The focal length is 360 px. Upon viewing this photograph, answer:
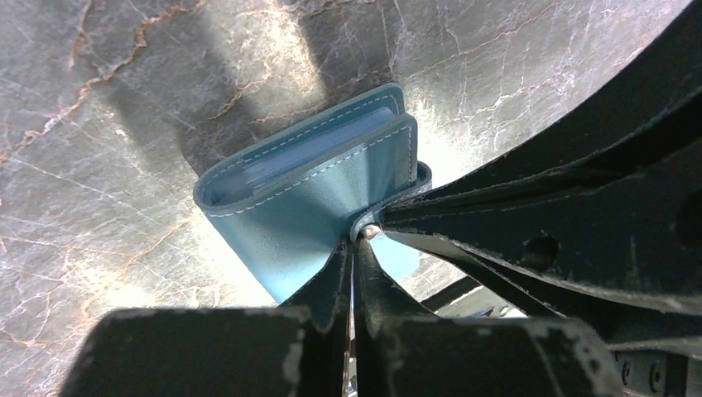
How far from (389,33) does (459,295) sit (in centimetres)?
24.7

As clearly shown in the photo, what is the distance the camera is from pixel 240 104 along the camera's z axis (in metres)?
0.105

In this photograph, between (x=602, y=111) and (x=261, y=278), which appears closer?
(x=602, y=111)

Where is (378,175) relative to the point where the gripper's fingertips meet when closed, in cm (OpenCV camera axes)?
(1.0, -2.7, -2.0)

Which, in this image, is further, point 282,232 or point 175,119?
point 282,232

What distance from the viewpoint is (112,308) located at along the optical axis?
0.135m

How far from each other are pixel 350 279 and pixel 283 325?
6.8 centimetres

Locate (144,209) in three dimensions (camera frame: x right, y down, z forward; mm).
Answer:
(-68, 3, 114)

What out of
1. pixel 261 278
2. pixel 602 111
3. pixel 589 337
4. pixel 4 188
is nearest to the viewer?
pixel 589 337

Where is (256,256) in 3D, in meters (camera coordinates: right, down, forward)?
(-0.036, 0.020, 0.128)

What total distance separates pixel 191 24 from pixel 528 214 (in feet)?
0.297

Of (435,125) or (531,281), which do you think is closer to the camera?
(531,281)

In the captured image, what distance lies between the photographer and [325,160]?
0.379 ft

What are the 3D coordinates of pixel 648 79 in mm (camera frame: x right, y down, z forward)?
(50, -21, 61)

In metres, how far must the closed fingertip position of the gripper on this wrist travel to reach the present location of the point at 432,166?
0.053

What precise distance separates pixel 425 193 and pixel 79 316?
0.134 metres

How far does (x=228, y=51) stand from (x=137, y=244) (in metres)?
0.073

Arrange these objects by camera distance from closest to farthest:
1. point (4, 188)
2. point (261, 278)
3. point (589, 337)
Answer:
point (589, 337)
point (4, 188)
point (261, 278)

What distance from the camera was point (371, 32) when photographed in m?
0.108

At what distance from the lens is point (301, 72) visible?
0.350 feet

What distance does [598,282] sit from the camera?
56mm

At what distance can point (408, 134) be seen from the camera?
4.84 inches

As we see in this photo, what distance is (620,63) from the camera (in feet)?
0.590

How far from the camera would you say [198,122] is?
4.04 inches

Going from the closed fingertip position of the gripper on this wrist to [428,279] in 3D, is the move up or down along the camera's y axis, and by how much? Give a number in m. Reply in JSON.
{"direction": "down", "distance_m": 0.037}

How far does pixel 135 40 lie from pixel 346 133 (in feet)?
0.208

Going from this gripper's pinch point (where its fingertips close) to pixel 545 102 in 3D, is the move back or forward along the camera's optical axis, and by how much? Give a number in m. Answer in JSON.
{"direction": "forward", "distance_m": 0.024}
